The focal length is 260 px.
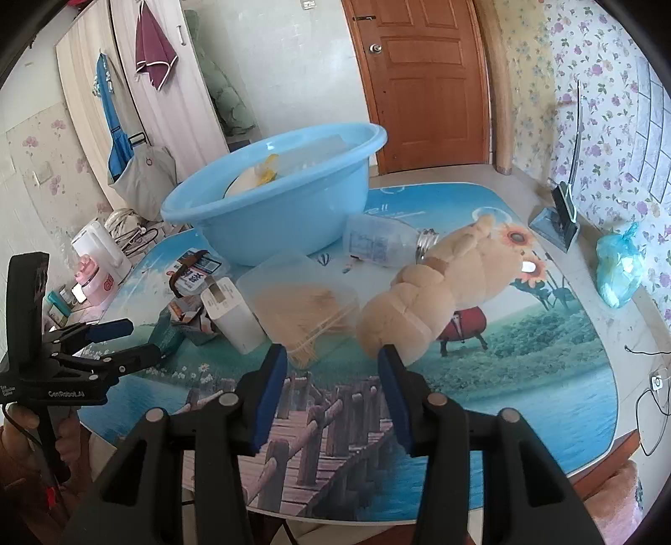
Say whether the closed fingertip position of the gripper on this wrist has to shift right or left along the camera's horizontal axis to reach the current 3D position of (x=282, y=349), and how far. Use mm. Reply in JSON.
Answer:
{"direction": "left", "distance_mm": 23}

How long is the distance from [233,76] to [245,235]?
1.544 meters

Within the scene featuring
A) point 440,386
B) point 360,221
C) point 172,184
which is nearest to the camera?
point 440,386

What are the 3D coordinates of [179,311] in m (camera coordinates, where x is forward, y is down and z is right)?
(0.168, 0.022, -0.115)

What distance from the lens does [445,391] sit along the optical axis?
127 millimetres

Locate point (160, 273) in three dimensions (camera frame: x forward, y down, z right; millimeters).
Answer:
(302, -13, -241)

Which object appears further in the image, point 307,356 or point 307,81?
point 307,81

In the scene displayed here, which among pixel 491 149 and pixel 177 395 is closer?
pixel 177 395

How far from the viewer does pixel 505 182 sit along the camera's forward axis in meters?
1.287

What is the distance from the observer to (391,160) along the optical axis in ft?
5.046

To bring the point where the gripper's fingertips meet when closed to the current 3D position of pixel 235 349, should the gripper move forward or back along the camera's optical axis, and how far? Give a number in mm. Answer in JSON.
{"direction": "forward", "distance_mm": 51}

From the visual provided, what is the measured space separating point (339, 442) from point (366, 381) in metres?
0.040

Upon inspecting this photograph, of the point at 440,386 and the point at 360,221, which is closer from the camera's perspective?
the point at 440,386

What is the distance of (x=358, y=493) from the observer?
0.313 feet

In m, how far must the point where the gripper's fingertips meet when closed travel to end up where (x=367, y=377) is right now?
0.032

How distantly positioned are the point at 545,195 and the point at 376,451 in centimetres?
166.6

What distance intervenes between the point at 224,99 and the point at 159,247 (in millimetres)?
989

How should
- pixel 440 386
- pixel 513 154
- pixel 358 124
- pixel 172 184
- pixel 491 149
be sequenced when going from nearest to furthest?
pixel 440 386 < pixel 358 124 < pixel 172 184 < pixel 513 154 < pixel 491 149

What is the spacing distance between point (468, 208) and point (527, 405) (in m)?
0.221

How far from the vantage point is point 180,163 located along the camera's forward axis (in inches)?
31.84

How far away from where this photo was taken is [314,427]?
5.05 inches

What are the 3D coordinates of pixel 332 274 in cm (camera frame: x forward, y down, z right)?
(21.9, -0.7, 0.0)

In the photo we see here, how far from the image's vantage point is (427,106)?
126.0 cm

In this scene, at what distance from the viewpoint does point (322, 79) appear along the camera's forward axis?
3.784ft

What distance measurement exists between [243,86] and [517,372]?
1695 mm

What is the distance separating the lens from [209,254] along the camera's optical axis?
0.780 feet

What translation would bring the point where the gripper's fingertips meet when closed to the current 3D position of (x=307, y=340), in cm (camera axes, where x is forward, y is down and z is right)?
(3.0, 0.0, -1.7)
